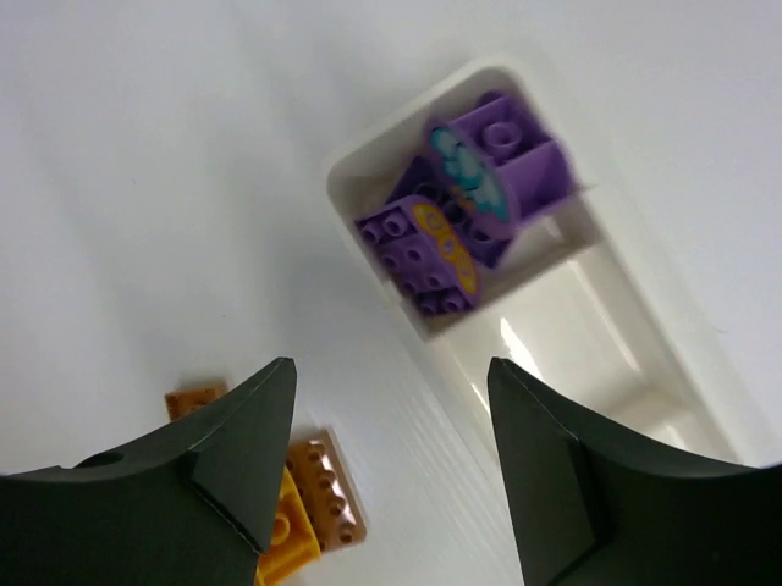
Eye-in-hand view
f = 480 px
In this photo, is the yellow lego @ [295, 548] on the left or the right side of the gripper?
Left

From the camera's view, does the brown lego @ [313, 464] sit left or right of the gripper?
Left

